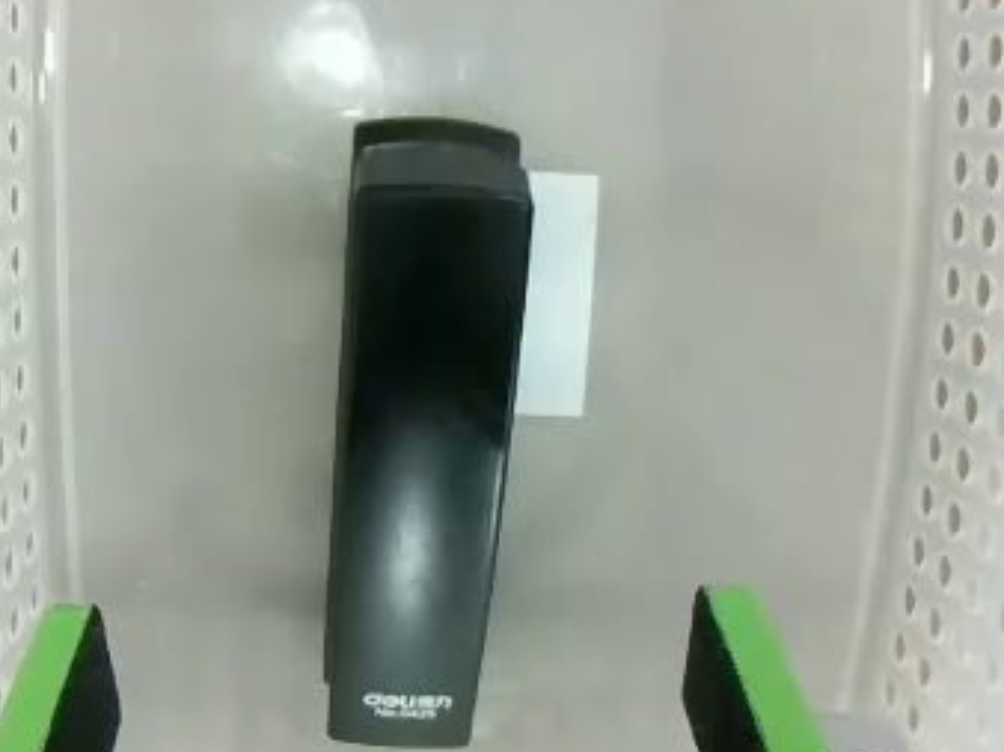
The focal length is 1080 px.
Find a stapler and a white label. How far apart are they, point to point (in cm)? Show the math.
Stapler: at (426, 426), depth ≈ 17.3 cm
White label: at (562, 295), depth ≈ 21.9 cm
Gap in the image plane ≈ 3.7 cm
Depth gap = 21.9 − 17.3 = 4.6 cm
Distance = √(gap in the image plane² + depth gap²) = √(3.7² + 4.6²) = 5.9 cm
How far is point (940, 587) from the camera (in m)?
0.20
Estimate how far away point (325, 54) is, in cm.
21.1
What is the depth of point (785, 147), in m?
0.21
